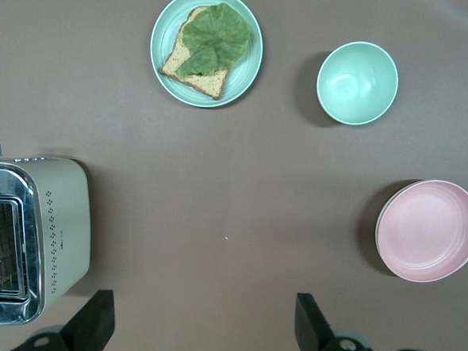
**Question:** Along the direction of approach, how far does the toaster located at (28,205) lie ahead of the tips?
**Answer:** 27 cm

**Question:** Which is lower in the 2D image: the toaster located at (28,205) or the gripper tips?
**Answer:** The gripper tips

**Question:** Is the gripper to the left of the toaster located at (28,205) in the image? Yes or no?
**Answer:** No

